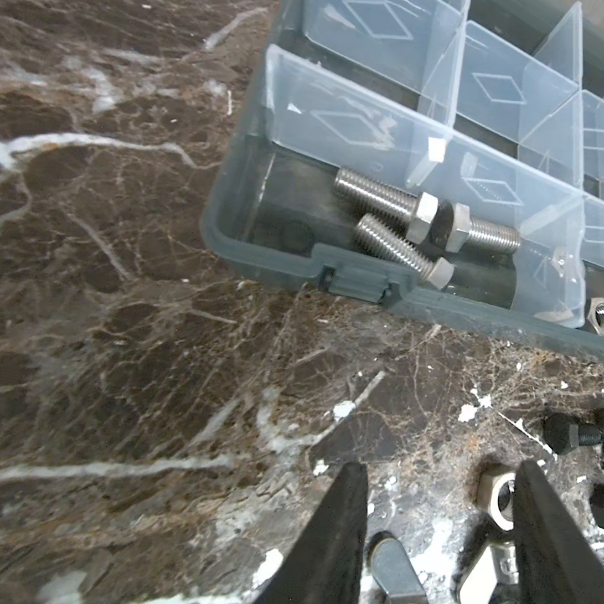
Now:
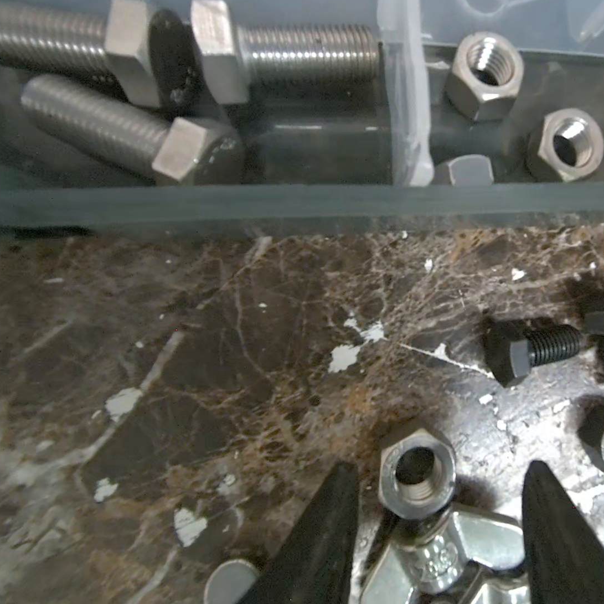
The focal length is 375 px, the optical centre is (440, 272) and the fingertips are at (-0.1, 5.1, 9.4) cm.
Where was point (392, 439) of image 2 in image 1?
[492, 474]
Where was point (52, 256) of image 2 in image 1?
[326, 306]
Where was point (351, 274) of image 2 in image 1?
[478, 361]
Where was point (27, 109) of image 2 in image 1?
[360, 229]
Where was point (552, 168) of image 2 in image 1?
[593, 327]
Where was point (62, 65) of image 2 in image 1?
[387, 213]
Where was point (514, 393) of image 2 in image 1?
[556, 463]
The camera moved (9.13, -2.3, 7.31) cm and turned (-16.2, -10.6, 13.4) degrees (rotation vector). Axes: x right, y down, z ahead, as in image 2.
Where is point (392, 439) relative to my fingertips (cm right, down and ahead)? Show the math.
Same point in image 1: (492, 474)
Lens distortion: small
Without the rotation = (492, 474) rotated by (16.2, 10.6, -13.4) degrees = (589, 336)
Shift in x = 589 - 392 = 197 px
Pixels from centre = 589 - 440 = 149 px
Depth = (focal length · move right - pixels from centre · move ahead) / shift = (375 · 9.13 - 149 · 7.31) / 197 = (3423.75 - 1089.19) / 197 = 2334.56 / 197 = 11.9 cm
Right of the camera ≈ -1.5 cm
Down from the camera ≈ 4.9 cm
Offset = (right, down, depth) - fingertips = (-1.5, 4.9, 11.9) - (-0.1, 5.1, 9.4) = (-1.4, -0.2, 2.5) cm
Between the fingers? no
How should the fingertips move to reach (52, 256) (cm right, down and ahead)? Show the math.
Same point in image 1: (326, 306)
Lens distortion: small
Without the rotation = (326, 306) rotated by (16.2, 10.6, -13.4) degrees = (396, 217)
Shift in x = 396 - 52 = 344 px
Pixels from centre = 396 - 440 = -44 px
Depth = (focal length · move right - pixels from centre · move ahead) / shift = (375 · 9.13 - (-44) · 7.31) / 344 = (3423.75 - (-321.64)) / 344 = 3745.39 / 344 = 10.9 cm
Right of the camera = (x - centre x) · depth / focal length = (52 - 440) · 10.9 / 375 = -11.3 cm
Down from the camera = (y - centre y) · depth / focal length = (256 - 272) · 10.9 / 375 = -0.5 cm
Offset = (right, down, depth) - fingertips = (-11.3, -0.5, 10.9) - (-0.1, 5.1, 9.4) = (-11.2, -5.6, 1.5) cm
Between the fingers? no
